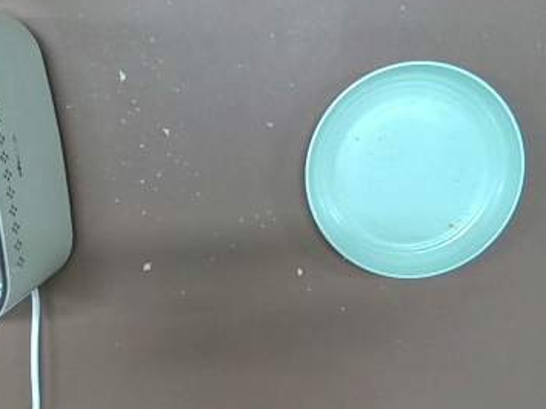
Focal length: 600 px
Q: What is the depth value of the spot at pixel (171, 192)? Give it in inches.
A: 22.5 inches
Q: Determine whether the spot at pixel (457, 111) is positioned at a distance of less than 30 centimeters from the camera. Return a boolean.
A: false
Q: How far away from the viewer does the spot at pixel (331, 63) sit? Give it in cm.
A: 55.7 centimeters
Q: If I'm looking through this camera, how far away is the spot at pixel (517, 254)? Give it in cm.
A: 59.1 centimeters
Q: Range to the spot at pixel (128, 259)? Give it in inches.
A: 22.9 inches
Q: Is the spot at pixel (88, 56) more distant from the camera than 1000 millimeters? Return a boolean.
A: false
